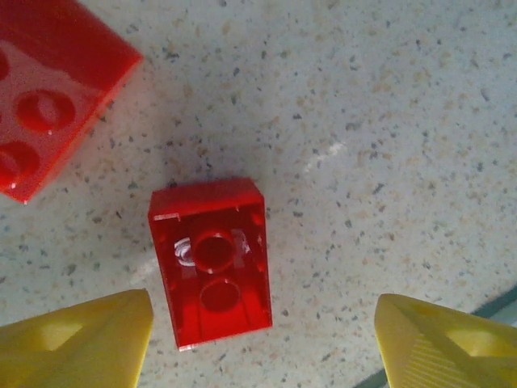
Verify: width of the red lego at pixel 207,225 > 2 cm? Answer yes or no.
yes
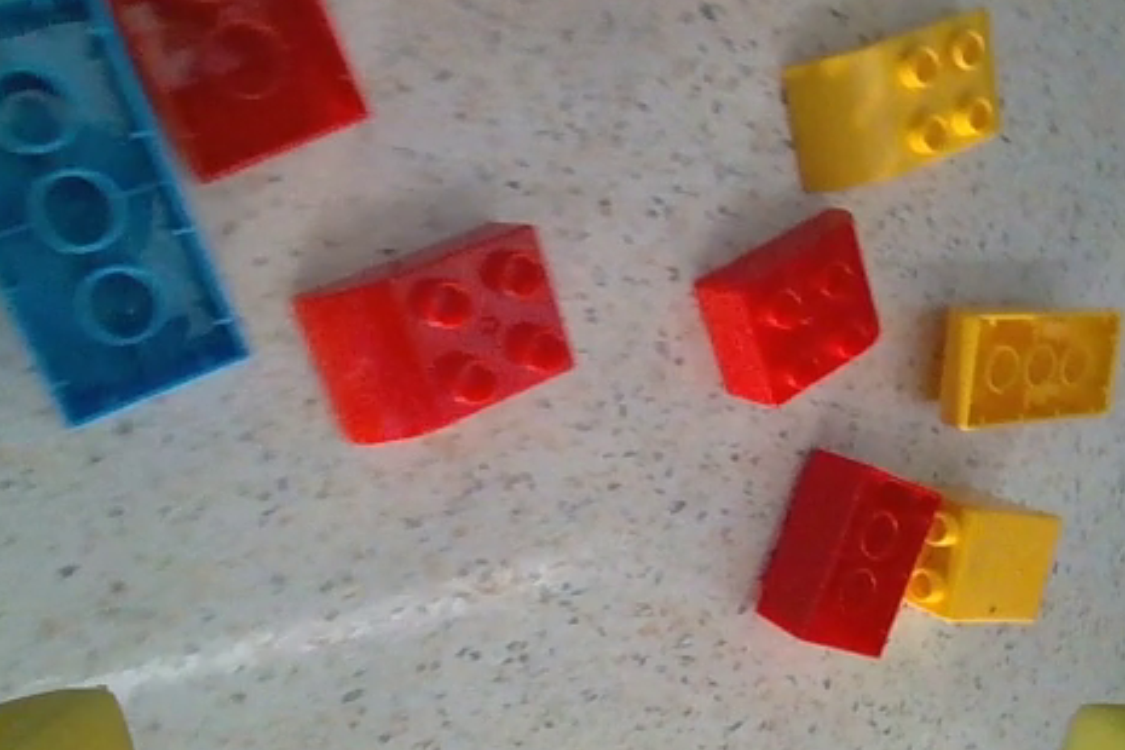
Verify: width of the small yellow lego at pixel 877,112 > 1.6 cm? Answer yes or no.
yes
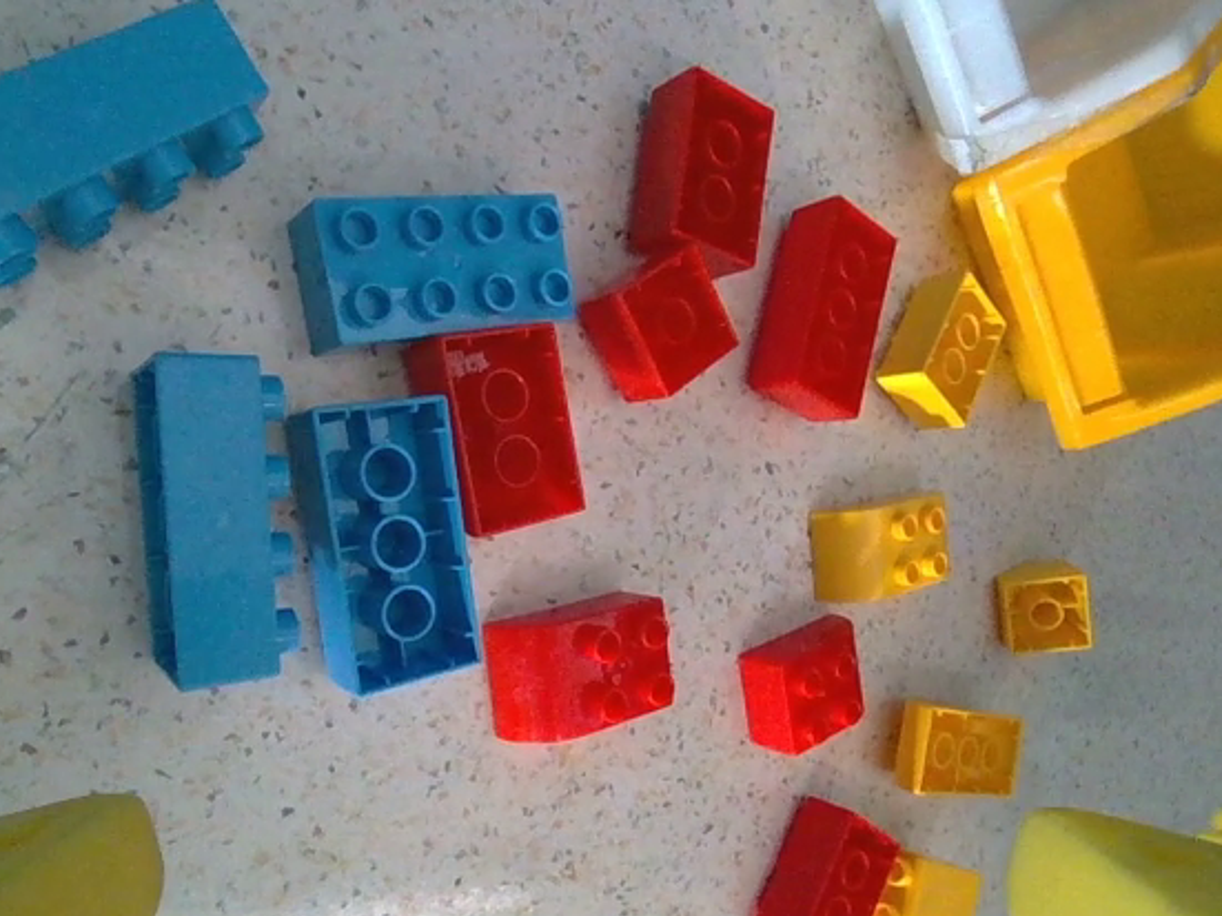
Verify: width of the blue brick at pixel 402,267 > 7 cm? Answer yes or no.
no
